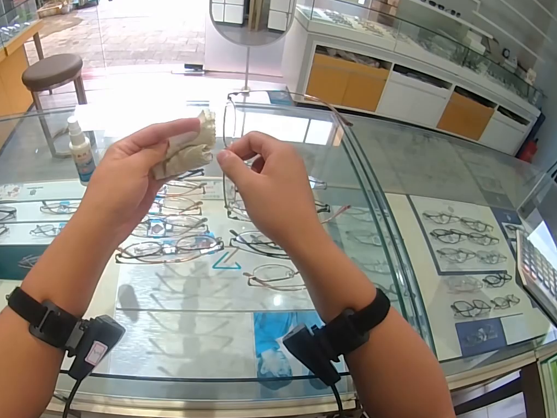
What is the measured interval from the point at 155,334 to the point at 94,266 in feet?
0.964

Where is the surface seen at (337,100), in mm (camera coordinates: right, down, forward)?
(460, -787, 2350)

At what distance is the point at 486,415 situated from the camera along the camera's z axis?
1222mm

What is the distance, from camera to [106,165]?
0.282m

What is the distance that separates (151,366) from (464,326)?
0.690 metres

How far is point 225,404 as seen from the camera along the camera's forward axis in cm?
47.5

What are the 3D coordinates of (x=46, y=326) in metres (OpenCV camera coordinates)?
(-0.198, 0.099, 0.227)

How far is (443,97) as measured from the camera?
7.610ft

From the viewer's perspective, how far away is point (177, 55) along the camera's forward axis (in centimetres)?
359.0

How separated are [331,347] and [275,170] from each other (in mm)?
175

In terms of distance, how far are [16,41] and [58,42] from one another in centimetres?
276.3

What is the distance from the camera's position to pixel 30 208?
609 mm

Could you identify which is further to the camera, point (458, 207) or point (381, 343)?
point (458, 207)

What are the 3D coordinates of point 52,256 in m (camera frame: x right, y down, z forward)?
(-0.198, 0.038, 0.246)

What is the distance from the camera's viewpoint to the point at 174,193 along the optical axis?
1.484ft

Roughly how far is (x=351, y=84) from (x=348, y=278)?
2.229 meters

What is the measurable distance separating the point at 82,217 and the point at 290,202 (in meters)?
0.186

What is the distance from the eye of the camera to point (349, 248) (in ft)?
2.352

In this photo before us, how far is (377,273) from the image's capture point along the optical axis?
0.695 meters
